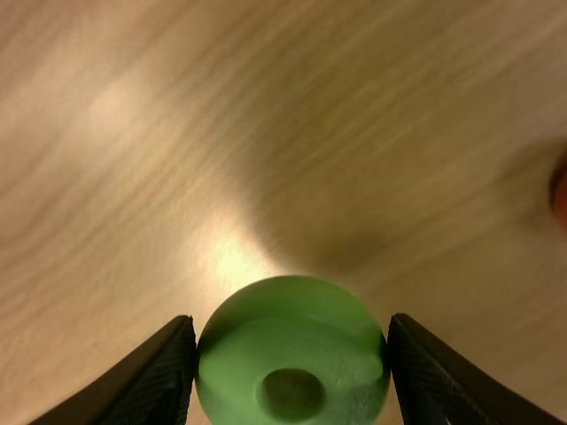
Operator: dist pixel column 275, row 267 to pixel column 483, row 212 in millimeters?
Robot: 90
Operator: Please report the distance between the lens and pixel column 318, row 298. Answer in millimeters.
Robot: 84
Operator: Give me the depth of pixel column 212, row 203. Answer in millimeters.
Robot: 145
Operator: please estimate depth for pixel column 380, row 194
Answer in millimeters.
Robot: 142
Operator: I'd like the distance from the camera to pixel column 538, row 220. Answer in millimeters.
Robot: 143
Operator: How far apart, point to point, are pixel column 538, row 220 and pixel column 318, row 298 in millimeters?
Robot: 115
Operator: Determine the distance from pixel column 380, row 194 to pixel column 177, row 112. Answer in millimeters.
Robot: 87
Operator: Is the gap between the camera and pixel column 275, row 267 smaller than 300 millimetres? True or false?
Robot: true
